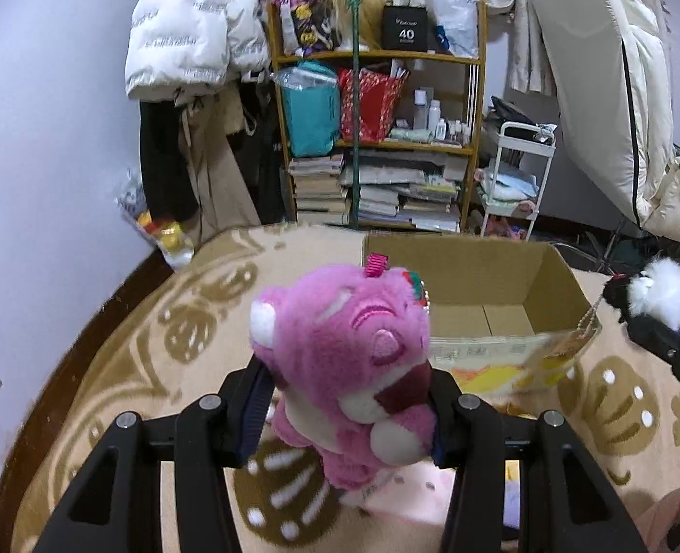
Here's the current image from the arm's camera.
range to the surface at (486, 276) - 344 mm.
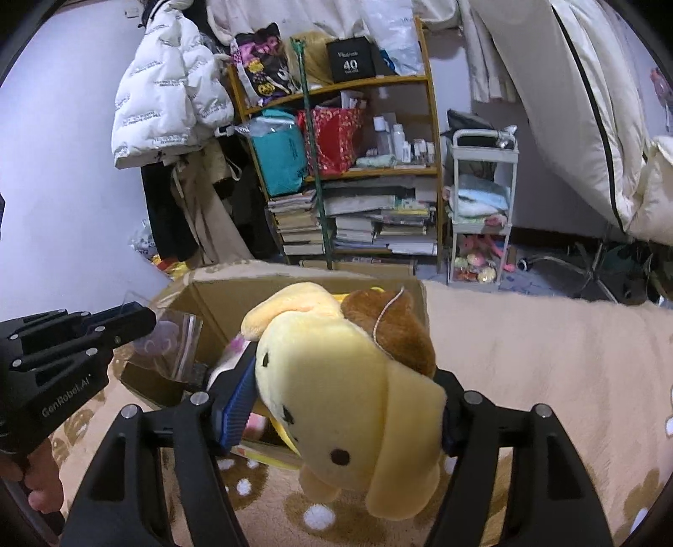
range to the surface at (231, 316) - 280 mm.
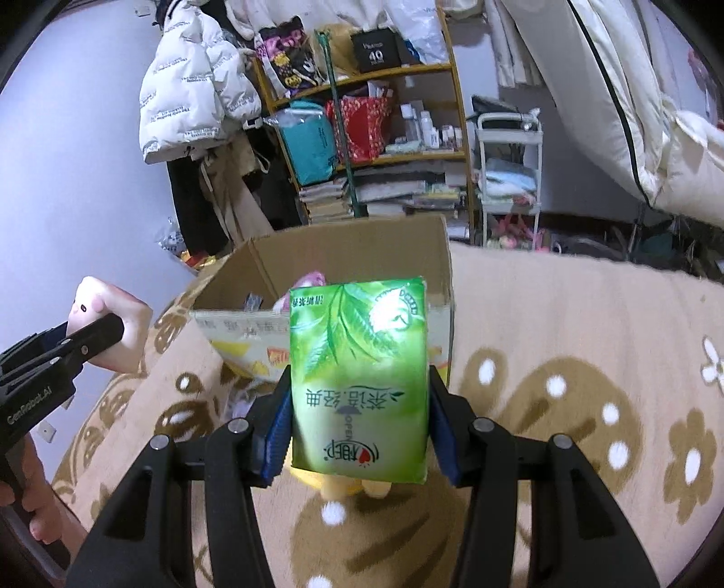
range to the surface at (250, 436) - 73 mm.
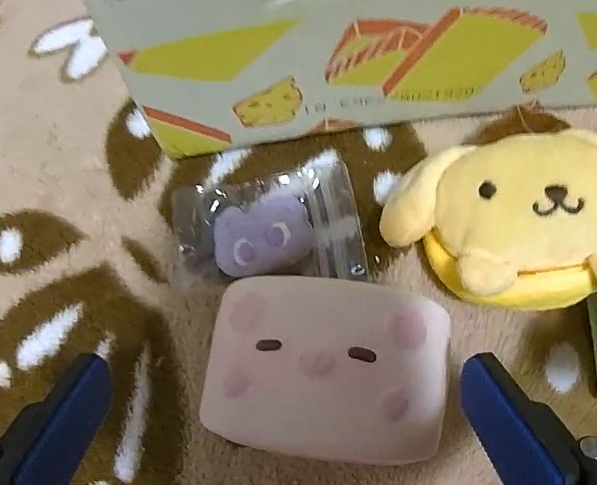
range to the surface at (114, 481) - 148 mm.
